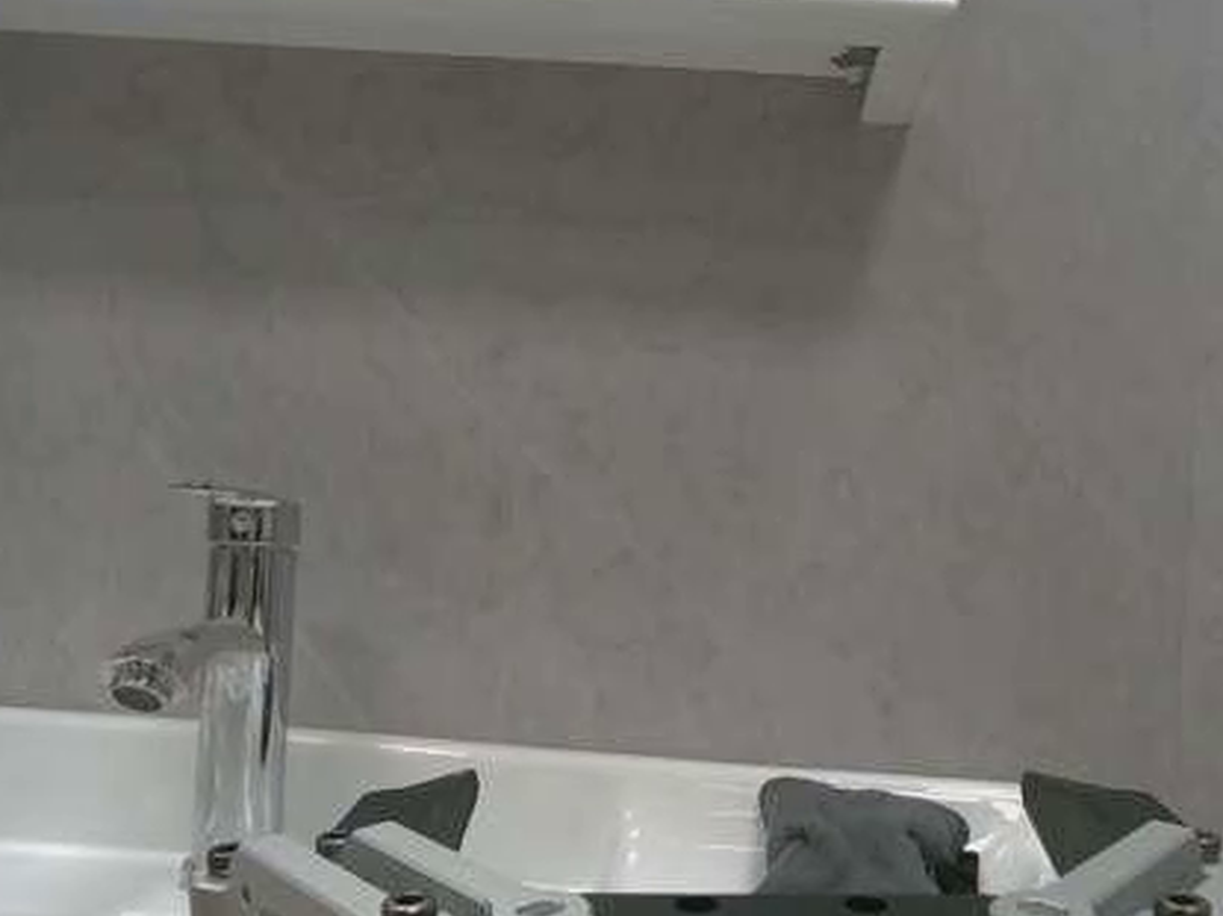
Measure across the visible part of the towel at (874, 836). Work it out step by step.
True size ≈ 10.1 cm
Edges: (761, 836), (968, 836)
Size in pixels = 968 - 761 = 207 px
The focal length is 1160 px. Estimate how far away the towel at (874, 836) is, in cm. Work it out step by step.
Distance from the camera = focal length * true size / size in pixels = 1160 * 10.1 / 207 = 56.6 cm
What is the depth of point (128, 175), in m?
0.660
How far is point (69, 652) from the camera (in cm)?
64.6
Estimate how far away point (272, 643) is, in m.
0.559
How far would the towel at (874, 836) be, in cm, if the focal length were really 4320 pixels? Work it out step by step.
Distance from the camera = focal length * true size / size in pixels = 4320 * 10.1 / 207 = 210.8 cm
